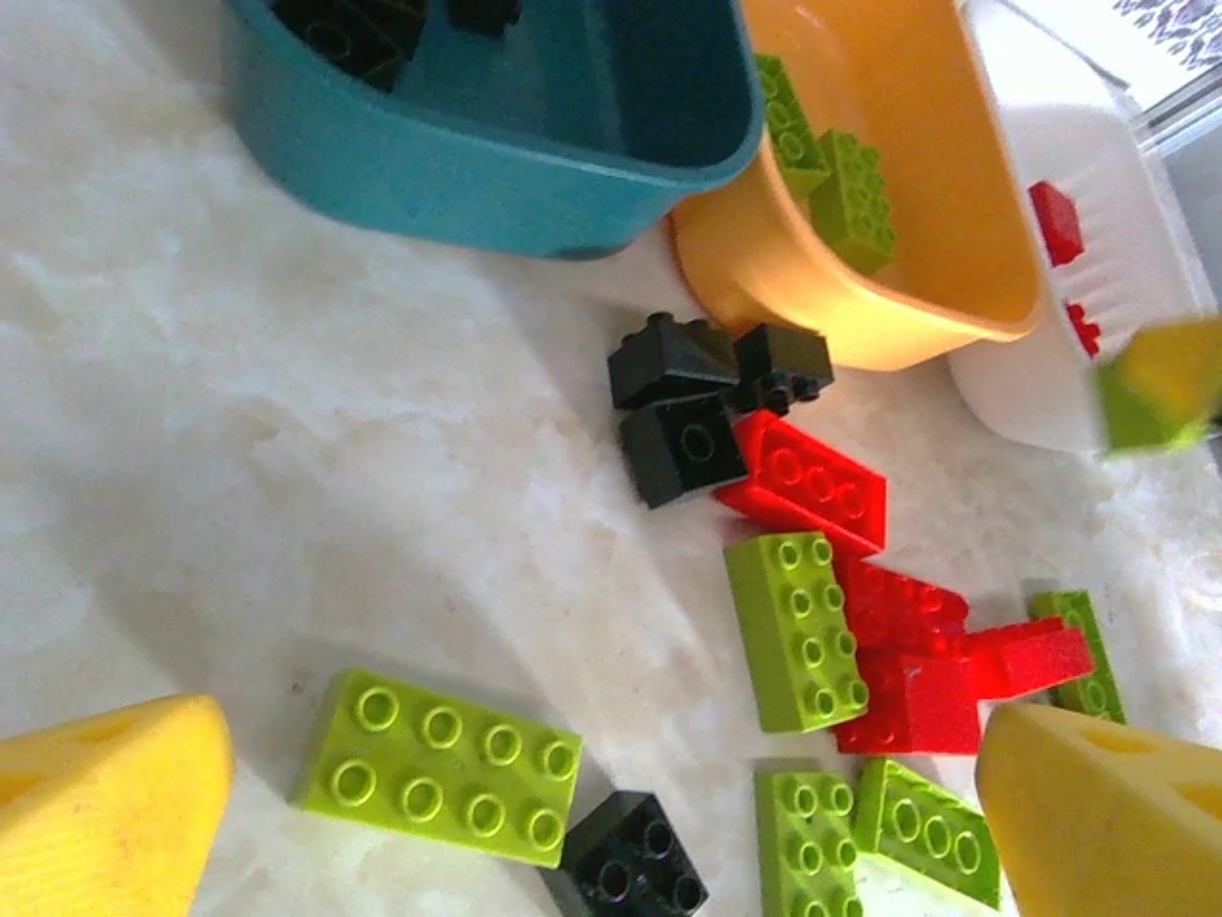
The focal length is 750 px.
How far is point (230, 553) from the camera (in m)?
0.185
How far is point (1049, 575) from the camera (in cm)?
36.9
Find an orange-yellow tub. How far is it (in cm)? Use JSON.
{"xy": [884, 71], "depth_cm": 39.2}
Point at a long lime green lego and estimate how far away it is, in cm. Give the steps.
Position in the image: (405, 759)
Edges: (315, 736), (571, 796)
Span in the image = √((571 − 315)² + (796 − 736)²) = 263 px
Real span ≈ 6.4 cm
Distance = focal length × real span ÷ span in the image = 750 × 6.4 ÷ 263 = 18.3 cm
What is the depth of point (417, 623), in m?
0.203
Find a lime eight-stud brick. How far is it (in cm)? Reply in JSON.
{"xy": [808, 851], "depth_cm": 23.0}
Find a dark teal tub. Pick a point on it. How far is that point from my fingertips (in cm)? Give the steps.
Where the fingertips would meet: pixel (604, 739), depth ≈ 9.4 cm
Dark teal tub: pixel (455, 148), depth ≈ 18.3 cm
Ahead = object depth − fingertip depth = 18.3 − 9.4 = 8.9 cm
Right of the fingertips ≈ -3.6 cm
Down from the fingertips ≈ -11.2 cm
Distance = √(ahead² + right² + down²) = √(8.9² + (-3.6)² + (-11.2)²) = 14.8 cm
